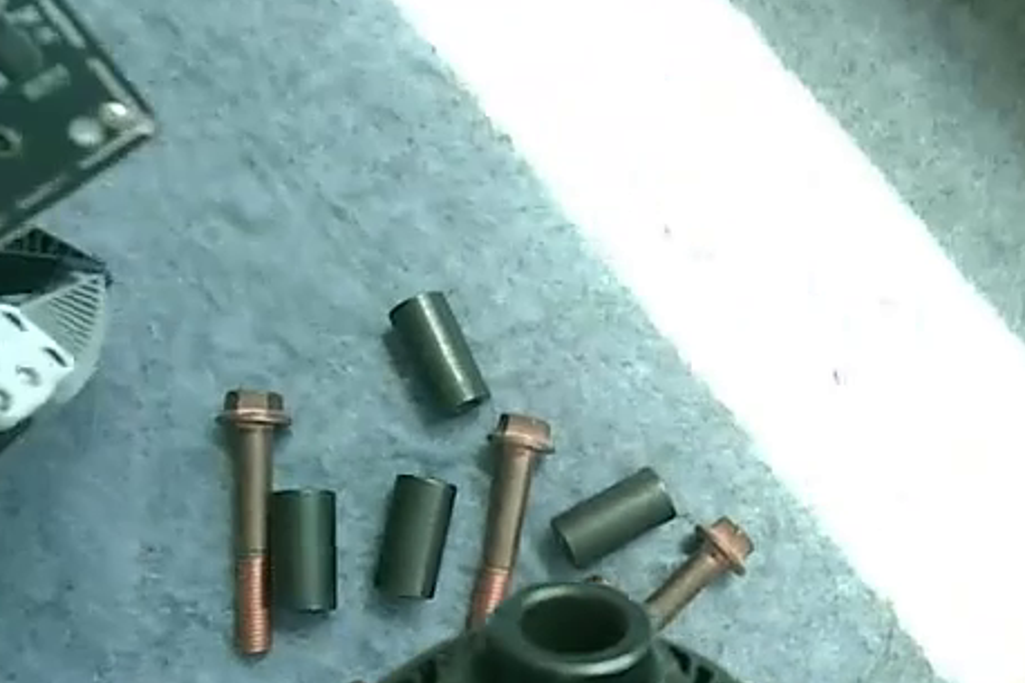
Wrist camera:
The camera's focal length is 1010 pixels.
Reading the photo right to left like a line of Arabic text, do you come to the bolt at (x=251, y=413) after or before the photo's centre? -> after
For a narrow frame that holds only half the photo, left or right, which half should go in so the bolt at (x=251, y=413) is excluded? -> right
